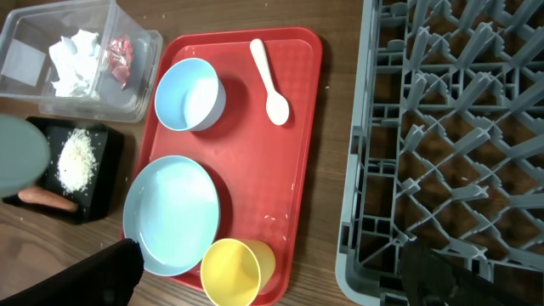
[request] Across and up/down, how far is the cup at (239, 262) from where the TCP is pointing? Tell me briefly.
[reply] Translate 4.1 cm left and 21.4 cm down.
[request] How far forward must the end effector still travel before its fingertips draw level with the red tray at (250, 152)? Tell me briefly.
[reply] That'd be 31.1 cm.
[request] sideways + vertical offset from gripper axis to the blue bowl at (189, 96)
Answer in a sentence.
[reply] It's 14.1 cm left and 3.9 cm down in the gripper's frame.
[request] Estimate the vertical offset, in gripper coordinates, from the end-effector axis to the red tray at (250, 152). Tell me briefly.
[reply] Move 10.4 cm down.
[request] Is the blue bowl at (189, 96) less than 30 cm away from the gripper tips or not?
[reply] No.
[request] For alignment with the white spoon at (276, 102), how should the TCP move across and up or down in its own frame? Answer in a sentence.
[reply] It's 0.9 cm right and 3.3 cm down in the gripper's frame.
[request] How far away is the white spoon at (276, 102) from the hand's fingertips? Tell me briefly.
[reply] Estimated at 33.8 cm.
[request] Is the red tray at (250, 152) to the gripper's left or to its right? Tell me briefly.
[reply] Going by the photo, left.
